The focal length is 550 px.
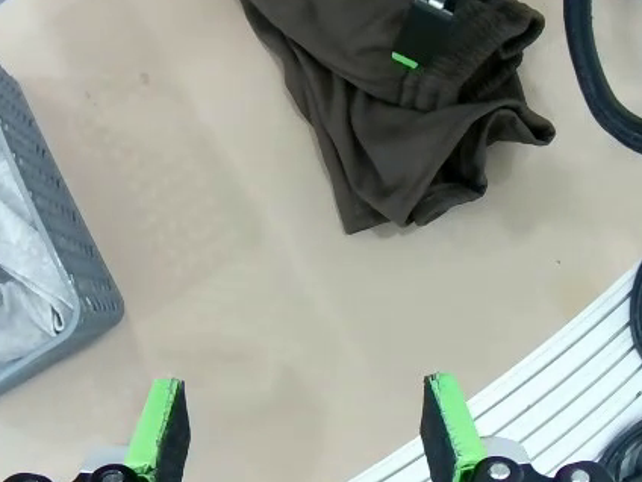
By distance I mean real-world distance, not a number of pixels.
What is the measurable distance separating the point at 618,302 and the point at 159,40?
60.9 centimetres

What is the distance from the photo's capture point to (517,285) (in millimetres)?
472

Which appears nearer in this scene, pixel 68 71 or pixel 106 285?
pixel 106 285

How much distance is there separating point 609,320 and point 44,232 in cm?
62.1

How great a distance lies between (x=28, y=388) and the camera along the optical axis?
1.469ft

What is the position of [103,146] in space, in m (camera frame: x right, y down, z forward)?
(-0.201, -0.087, 0.475)

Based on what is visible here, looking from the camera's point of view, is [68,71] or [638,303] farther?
[638,303]

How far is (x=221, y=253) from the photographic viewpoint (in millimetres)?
467

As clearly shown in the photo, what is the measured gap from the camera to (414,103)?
1.425ft

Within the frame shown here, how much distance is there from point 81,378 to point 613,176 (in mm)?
540

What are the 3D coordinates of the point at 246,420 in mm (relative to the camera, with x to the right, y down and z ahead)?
(-63, 155, 452)

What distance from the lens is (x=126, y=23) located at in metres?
0.49

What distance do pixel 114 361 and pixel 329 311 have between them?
0.20m

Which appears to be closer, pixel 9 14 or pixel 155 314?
pixel 155 314

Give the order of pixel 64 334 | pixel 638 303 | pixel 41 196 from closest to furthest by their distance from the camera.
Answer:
pixel 64 334
pixel 41 196
pixel 638 303

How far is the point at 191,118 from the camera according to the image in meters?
0.48

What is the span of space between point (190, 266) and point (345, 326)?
5.68 inches

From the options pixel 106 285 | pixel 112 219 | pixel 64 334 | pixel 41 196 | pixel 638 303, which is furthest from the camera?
pixel 638 303

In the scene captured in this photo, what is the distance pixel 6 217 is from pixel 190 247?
6.30 inches

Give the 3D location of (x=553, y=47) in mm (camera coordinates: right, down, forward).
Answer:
(238, -194, 499)

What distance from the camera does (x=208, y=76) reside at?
485 millimetres

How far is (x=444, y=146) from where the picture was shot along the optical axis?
39.5 centimetres

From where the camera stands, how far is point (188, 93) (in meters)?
0.48
